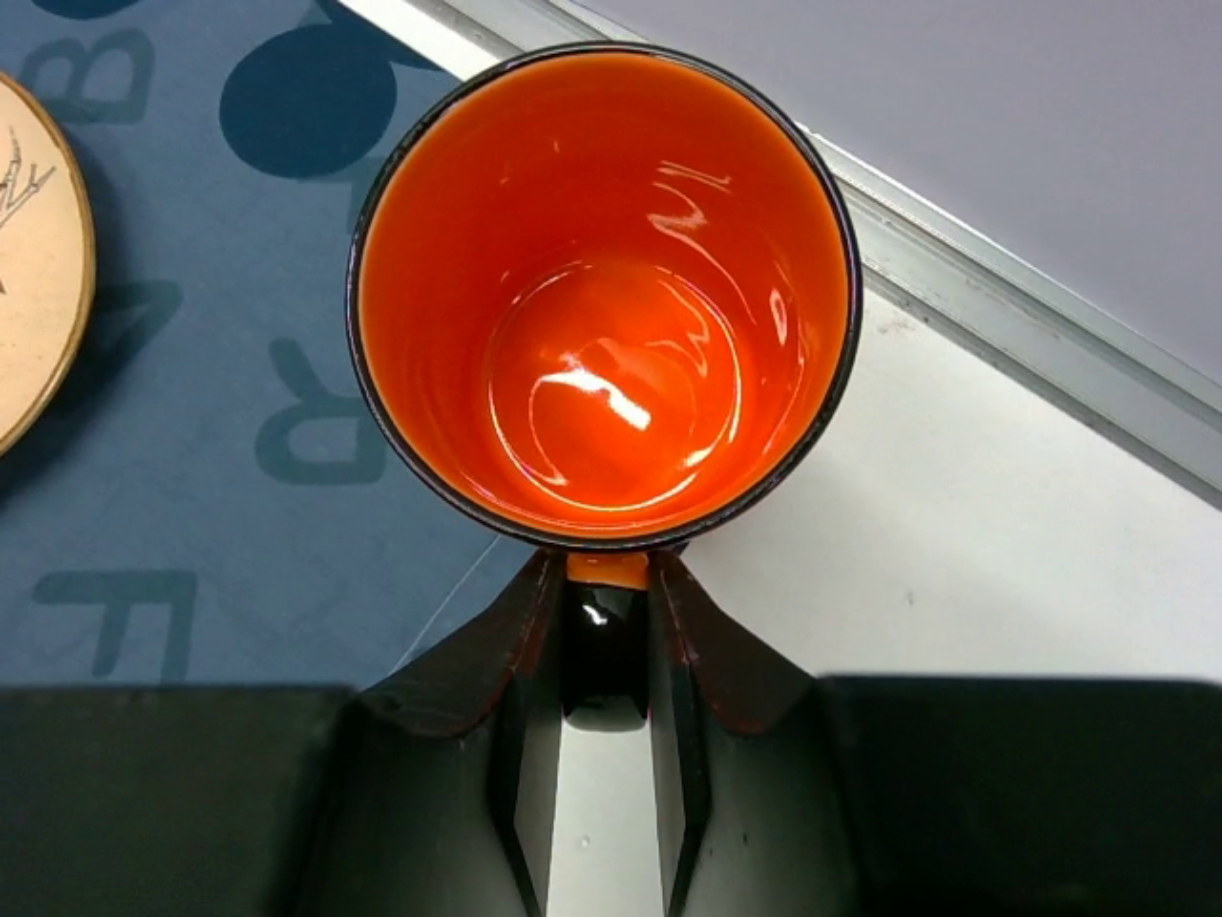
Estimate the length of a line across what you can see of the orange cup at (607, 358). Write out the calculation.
Real span ~ 8.6 cm
Opposite edges: (607, 48), (607, 547)
Apparent span = 547 - 48 = 499 px
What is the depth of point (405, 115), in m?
0.300
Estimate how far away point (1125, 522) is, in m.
0.259
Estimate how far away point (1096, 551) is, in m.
0.256
